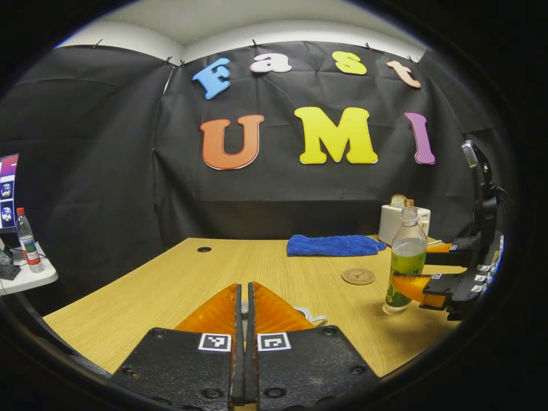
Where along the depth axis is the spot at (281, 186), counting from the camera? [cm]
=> 74.2 cm.
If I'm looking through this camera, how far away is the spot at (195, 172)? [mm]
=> 787 mm.
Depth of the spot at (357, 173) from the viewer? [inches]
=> 27.3 in.
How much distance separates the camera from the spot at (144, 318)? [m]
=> 0.197 m.
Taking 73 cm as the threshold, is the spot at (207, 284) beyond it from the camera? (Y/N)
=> N.
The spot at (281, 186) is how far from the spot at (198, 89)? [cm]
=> 81.6 cm.
